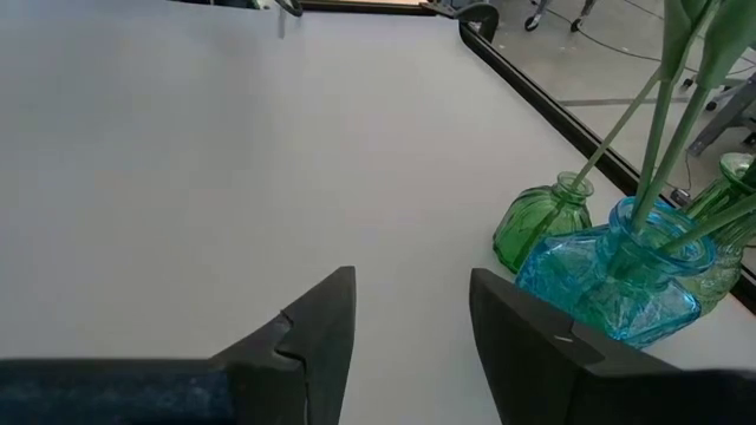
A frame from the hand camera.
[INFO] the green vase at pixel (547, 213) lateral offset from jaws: right 11.4 centimetres
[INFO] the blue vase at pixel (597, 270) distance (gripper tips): 12.9 centimetres
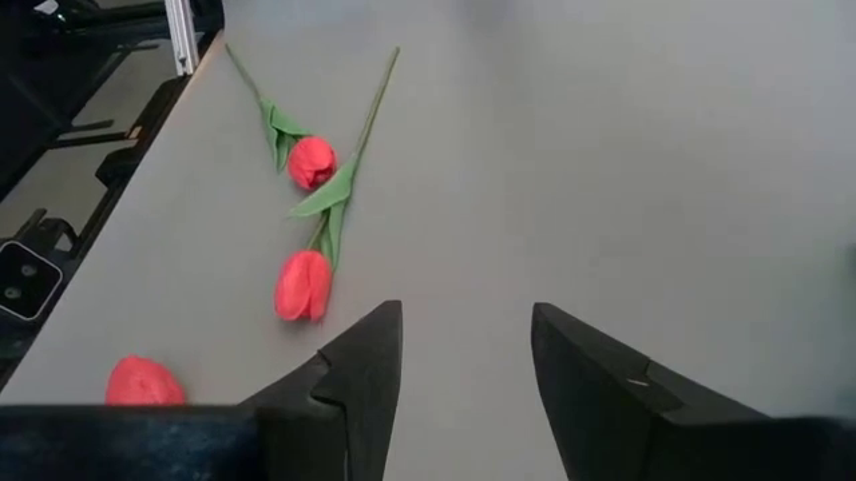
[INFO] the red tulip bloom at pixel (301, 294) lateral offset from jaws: left 8.6 centimetres
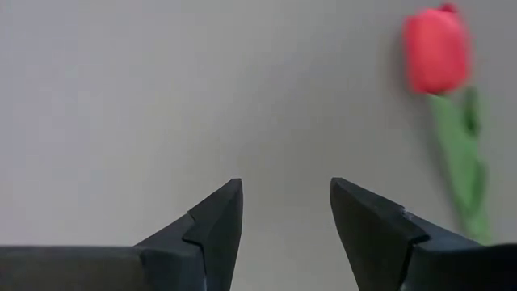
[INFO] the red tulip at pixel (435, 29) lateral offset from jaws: right 8.4 centimetres
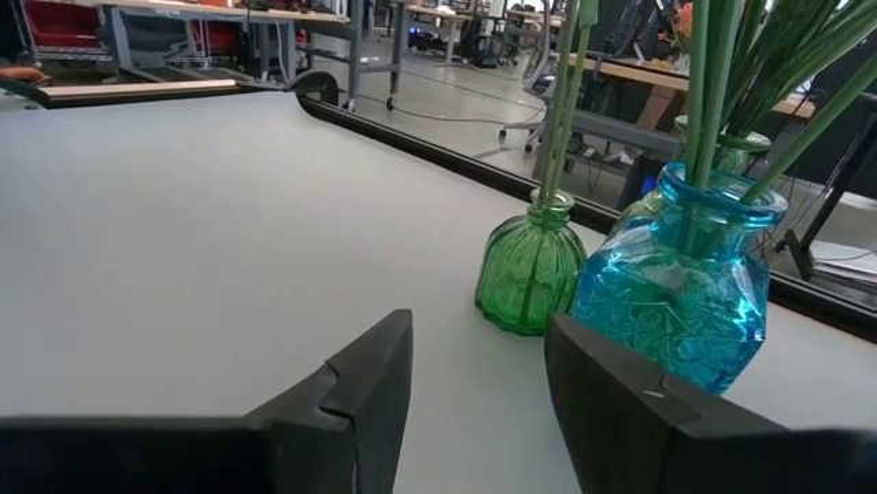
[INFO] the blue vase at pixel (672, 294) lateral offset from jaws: right 7.6 centimetres
